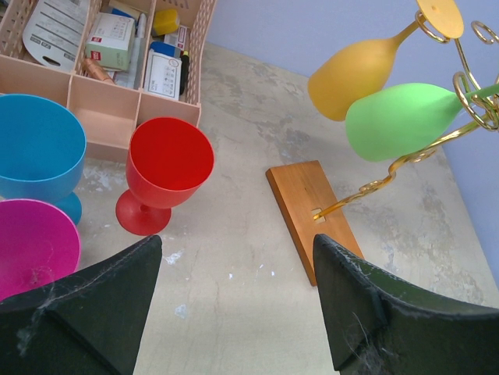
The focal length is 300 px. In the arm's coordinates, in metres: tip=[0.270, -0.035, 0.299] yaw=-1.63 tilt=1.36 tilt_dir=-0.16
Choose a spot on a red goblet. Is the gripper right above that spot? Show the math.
Red goblet: pixel (170, 160)
Spot straight below the gripper: (146, 311)
Offset right in the image: about -0.014 m (measured parallel to the ground, though from here the point appears right of the landing spot)
Offset up in the image: about 0.150 m
Image right, in the arm's axes = (cos(yaw), sin(yaw)) = (cos(-1.63), sin(-1.63)) = (-0.059, -0.998)
Image up, in the arm's axes = (-sin(yaw), cos(yaw)) = (0.998, -0.059)
Move = offset right * image right + offset up * image up = -0.014 * (-0.059, -0.998) + 0.150 * (0.998, -0.059) = (0.151, 0.005) m
Target = tip + move = (0.270, -0.035) + (0.151, 0.005) = (0.421, -0.030) m
Distance to move = sqrt(0.151^2 + 0.005^2) = 0.151 m
Lined up (within 0.02 m)? 0.151 >= 0.02, so no
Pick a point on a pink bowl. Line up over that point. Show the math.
Pink bowl: pixel (40, 246)
Spot straight below the gripper: (146, 311)
Offset right in the image: about -0.113 m
Offset up in the image: about 0.038 m
Image right, in the arm's axes = (cos(yaw), sin(yaw)) = (cos(-1.63), sin(-1.63)) = (-0.059, -0.998)
Image up, in the arm's axes = (-sin(yaw), cos(yaw)) = (0.998, -0.059)
Move = offset right * image right + offset up * image up = -0.113 * (-0.059, -0.998) + 0.038 * (0.998, -0.059) = (0.045, 0.111) m
Target = tip + move = (0.270, -0.035) + (0.045, 0.111) = (0.315, 0.076) m
Distance to move = sqrt(0.045^2 + 0.111^2) = 0.120 m
Already lined up (within 0.02 m)? 0.120 >= 0.02, so no
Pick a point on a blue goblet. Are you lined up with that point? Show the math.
Blue goblet: pixel (42, 136)
Spot straight below the gripper: (146, 311)
Offset right in the image: about -0.137 m
Offset up in the image: about 0.134 m
Image right, in the arm's axes = (cos(yaw), sin(yaw)) = (cos(-1.63), sin(-1.63)) = (-0.059, -0.998)
Image up, in the arm's axes = (-sin(yaw), cos(yaw)) = (0.998, -0.059)
Move = offset right * image right + offset up * image up = -0.137 * (-0.059, -0.998) + 0.134 * (0.998, -0.059) = (0.142, 0.129) m
Target = tip + move = (0.270, -0.035) + (0.142, 0.129) = (0.412, 0.094) m
Distance to move = sqrt(0.142^2 + 0.129^2) = 0.192 m
Lined up (within 0.02 m)? 0.192 >= 0.02, so no
